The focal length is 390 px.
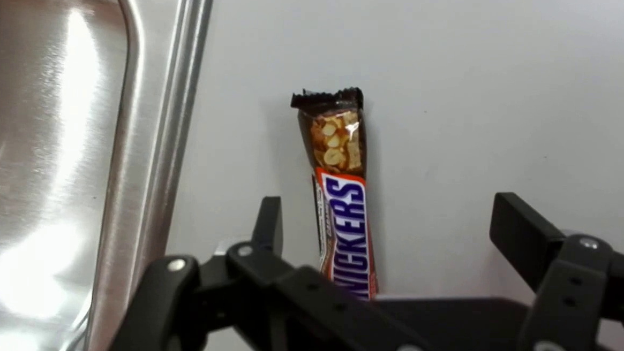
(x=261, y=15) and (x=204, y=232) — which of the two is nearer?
(x=261, y=15)

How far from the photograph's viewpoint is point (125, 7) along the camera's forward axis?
0.606 feet

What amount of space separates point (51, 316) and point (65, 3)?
18.0 cm

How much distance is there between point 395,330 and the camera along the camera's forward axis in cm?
7.6

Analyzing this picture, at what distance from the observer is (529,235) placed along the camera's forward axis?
132 millimetres

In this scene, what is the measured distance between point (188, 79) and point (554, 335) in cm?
17.9

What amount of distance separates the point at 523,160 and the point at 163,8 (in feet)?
0.647

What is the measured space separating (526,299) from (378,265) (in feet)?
0.299

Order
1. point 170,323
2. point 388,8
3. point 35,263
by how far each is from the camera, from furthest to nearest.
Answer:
point 35,263, point 388,8, point 170,323

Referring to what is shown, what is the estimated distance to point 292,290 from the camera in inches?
3.59

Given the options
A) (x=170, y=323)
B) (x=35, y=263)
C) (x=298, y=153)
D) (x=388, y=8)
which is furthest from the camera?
(x=35, y=263)

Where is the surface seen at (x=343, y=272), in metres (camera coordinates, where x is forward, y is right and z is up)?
(0.194, 0.016, -0.048)

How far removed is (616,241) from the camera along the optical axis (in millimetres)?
223

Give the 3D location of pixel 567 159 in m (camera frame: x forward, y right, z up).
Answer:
(0.209, 0.136, 0.009)

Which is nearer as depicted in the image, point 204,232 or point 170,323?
point 170,323

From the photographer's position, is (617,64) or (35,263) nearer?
(617,64)

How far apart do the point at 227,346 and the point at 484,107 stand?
0.203m

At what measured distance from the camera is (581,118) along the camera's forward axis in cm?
20.2

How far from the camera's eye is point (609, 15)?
0.188 m

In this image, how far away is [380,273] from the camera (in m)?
0.229

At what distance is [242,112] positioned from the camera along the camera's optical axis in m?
0.201

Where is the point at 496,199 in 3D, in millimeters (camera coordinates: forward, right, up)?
(156, 73, -9)

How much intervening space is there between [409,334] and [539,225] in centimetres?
7.8
